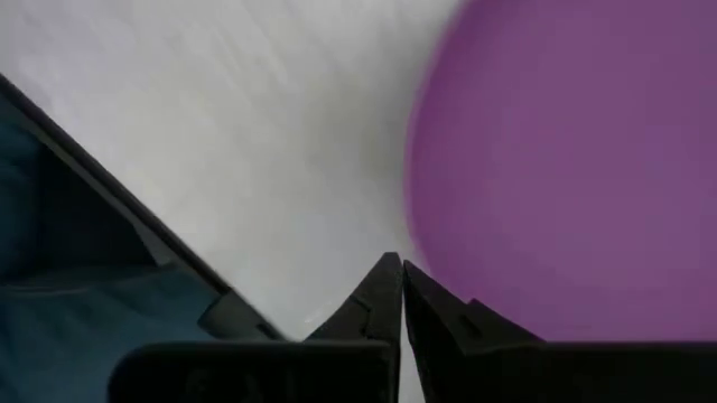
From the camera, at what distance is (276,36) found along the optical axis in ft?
0.50

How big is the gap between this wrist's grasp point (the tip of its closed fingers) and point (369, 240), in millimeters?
74

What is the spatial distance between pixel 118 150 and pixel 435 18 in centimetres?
16.6

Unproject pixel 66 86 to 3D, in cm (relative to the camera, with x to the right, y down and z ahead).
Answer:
(-14.3, -5.7, 17.5)

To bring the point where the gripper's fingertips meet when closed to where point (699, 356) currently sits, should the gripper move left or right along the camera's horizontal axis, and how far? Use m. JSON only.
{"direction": "right", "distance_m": 0.022}

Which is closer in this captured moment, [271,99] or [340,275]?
[271,99]

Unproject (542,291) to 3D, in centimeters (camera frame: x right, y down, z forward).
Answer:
(8.9, 4.3, 17.5)

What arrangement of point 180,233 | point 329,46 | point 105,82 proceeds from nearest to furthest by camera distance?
1. point 329,46
2. point 105,82
3. point 180,233

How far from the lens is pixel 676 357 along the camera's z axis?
35mm

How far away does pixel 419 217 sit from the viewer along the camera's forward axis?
0.569ft

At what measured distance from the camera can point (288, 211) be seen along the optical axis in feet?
0.60

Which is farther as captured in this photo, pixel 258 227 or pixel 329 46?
pixel 258 227

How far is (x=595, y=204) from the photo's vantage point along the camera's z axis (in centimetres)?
15.7

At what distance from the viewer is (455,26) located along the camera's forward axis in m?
0.14

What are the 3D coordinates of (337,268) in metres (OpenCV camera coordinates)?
(-0.012, 0.034, 0.193)

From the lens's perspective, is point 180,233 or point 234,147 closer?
point 234,147

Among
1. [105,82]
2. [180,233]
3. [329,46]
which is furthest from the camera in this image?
[180,233]

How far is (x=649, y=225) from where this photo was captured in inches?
6.16

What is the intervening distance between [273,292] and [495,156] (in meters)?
0.14

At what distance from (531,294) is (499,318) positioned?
12.7 cm

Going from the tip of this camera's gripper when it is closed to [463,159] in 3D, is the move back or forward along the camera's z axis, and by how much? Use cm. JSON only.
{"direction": "forward", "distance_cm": 4.9}

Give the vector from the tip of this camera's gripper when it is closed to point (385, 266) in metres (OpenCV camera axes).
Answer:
(-0.004, -0.002, -0.014)

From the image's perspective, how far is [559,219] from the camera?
16.2 centimetres

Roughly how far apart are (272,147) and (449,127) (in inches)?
3.21

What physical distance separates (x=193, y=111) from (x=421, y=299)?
0.478 ft

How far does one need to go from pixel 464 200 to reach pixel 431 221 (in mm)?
18

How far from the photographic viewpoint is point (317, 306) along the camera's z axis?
205 millimetres
